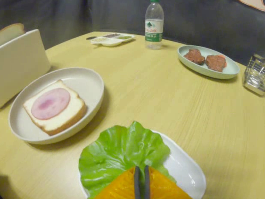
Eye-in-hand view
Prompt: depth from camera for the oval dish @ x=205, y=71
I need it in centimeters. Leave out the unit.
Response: 32.6

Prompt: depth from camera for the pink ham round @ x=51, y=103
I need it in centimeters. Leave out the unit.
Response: 23.5

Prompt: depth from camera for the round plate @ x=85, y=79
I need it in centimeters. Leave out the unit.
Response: 30.7

